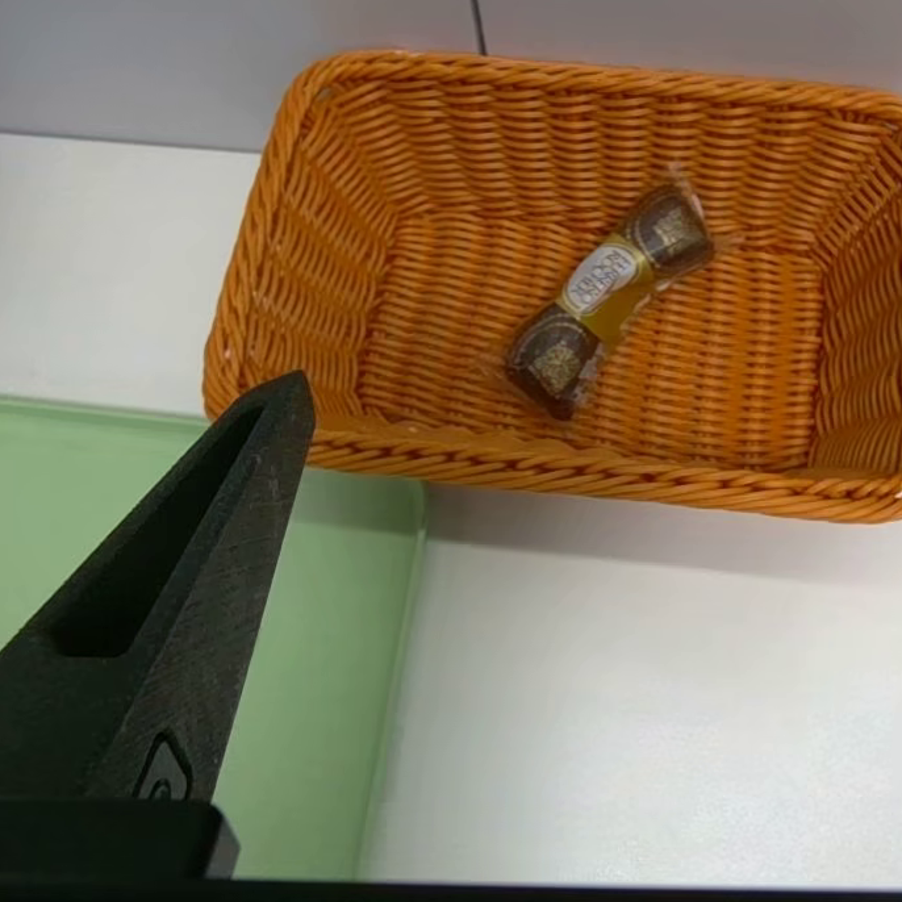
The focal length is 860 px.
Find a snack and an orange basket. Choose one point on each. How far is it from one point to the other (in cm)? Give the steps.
Snack: at (656, 246), depth ≈ 38.8 cm
Orange basket: at (458, 163), depth ≈ 42.6 cm
Offset in the image plane ≈ 10.7 cm
Depth offset = 42.6 - 38.8 = 3.8 cm
Straight-line distance = sqrt(offset in the image plane^2 + depth offset^2) = sqrt(10.7^2 + 3.8^2) = 11.4 cm
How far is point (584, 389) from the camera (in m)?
0.393
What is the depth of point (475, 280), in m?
0.437
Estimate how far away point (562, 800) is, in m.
0.364
